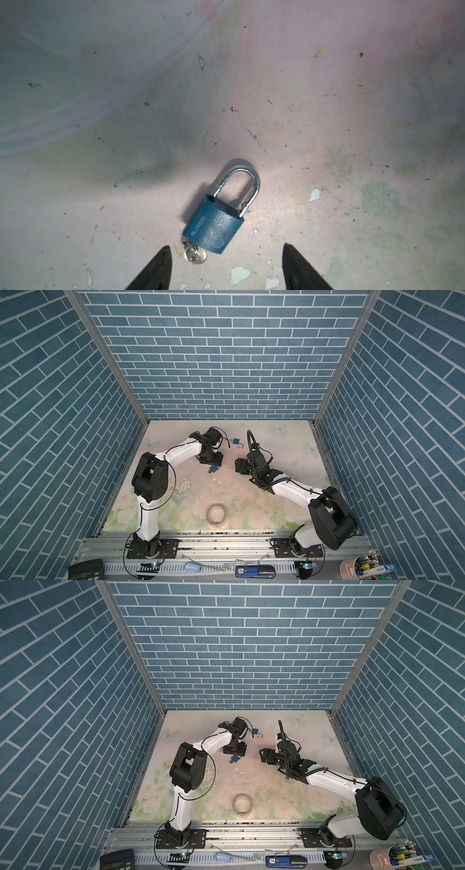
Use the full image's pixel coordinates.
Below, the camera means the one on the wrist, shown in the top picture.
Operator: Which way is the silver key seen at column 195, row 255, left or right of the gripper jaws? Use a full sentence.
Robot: With respect to the fingers, the silver key seen at column 195, row 255 is located on the left.
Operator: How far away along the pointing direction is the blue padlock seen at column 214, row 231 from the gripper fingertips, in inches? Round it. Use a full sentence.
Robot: The forward offset of the blue padlock seen at column 214, row 231 from the gripper's fingertips along the tool axis is 1 inch.
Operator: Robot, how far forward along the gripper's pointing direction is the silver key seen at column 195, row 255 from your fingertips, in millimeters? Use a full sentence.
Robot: Ignoring sideways offset, the silver key seen at column 195, row 255 is ahead of the fingertips along the approach axis by 35 millimeters.
